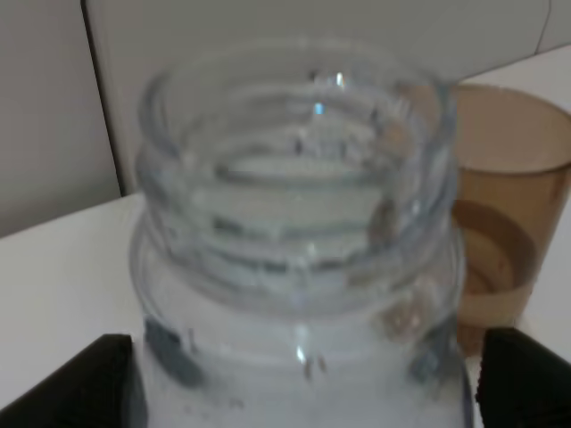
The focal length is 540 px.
**What's the depth of point (533, 307) in this frame? I need it in millimetres. Tell me briefly.**
The depth is 221 mm.

